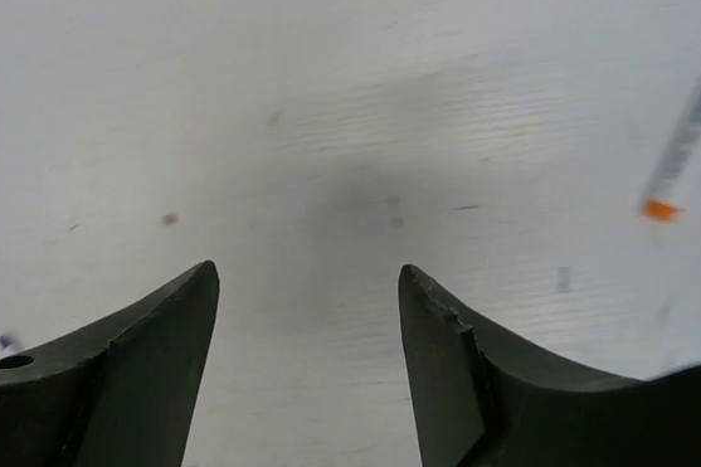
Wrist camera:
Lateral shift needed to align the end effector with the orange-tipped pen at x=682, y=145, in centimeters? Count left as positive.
-15.4
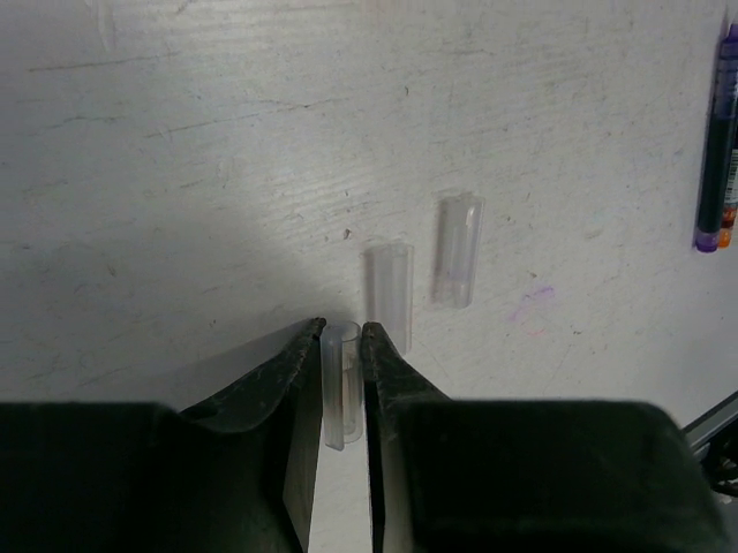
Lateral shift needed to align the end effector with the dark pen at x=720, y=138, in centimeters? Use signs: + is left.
-17.5
